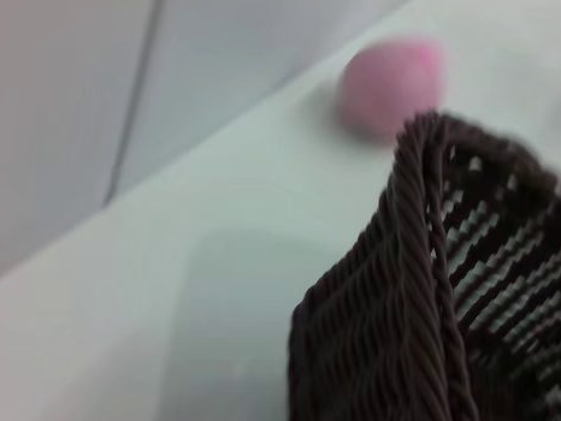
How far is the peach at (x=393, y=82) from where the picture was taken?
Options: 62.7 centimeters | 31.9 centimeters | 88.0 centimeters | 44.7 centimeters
44.7 centimeters
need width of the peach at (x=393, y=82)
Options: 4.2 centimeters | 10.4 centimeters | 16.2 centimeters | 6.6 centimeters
6.6 centimeters
